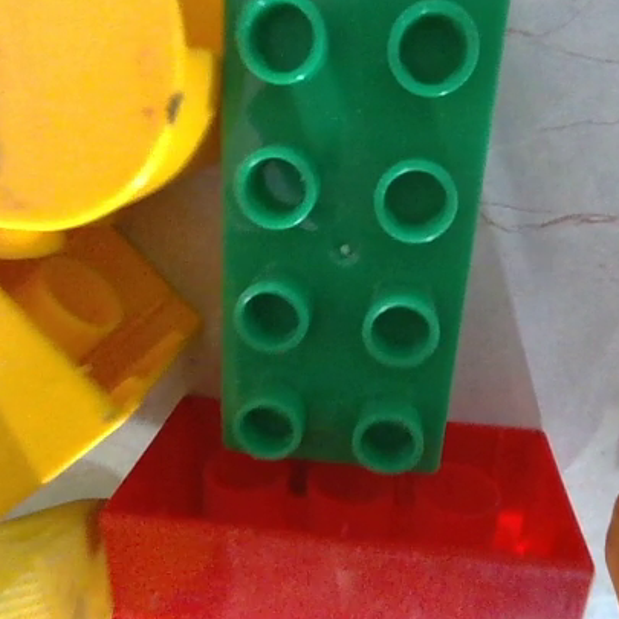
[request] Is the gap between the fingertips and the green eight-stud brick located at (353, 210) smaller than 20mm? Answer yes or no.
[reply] no
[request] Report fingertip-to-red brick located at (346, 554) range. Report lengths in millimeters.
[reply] approx. 19mm
